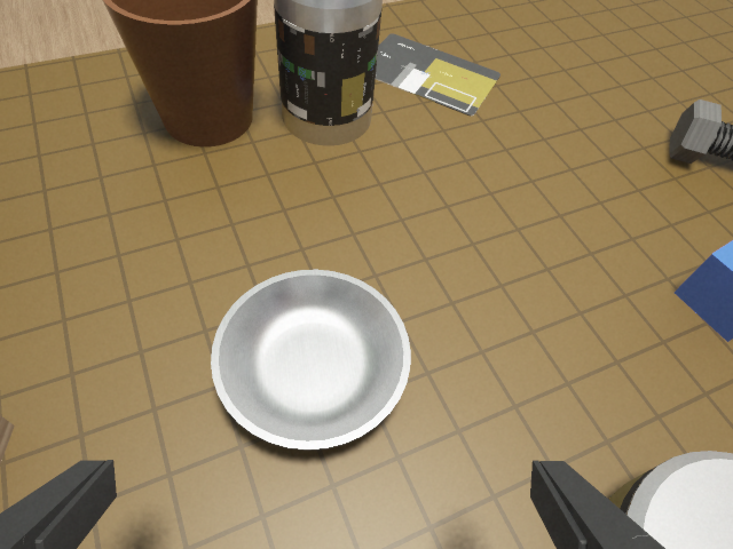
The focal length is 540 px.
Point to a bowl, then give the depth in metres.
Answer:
(310, 359), 0.235 metres

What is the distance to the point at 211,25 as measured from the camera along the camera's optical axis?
9.65 inches

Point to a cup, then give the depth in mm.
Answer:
(194,63), 259 mm

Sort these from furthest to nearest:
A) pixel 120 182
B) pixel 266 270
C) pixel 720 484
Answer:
pixel 120 182
pixel 266 270
pixel 720 484

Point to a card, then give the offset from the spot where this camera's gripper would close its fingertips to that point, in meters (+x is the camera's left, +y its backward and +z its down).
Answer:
[434,74], offset (-0.057, -0.231, -0.185)

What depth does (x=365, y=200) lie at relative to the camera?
29.6cm

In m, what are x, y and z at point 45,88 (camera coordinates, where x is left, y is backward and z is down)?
(0.197, -0.331, -0.114)

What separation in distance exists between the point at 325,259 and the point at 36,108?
0.204 m

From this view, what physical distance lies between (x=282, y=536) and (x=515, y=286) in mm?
156

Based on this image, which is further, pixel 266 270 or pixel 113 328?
pixel 266 270

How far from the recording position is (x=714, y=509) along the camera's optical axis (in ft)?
0.590

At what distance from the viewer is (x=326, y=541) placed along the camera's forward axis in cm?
19.8

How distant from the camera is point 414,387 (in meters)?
0.235

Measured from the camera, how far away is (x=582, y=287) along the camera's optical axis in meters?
0.272

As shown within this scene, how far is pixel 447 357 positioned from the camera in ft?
0.802

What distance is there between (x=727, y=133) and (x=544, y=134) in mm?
102

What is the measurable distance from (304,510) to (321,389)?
1.86 inches

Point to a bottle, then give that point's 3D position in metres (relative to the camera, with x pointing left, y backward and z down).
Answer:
[326, 66], at (0.020, -0.275, -0.106)

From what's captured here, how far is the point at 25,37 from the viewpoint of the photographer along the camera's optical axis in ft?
4.725

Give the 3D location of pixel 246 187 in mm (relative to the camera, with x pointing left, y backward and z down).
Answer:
(66, -296, -48)

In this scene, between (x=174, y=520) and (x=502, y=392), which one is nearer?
(x=174, y=520)
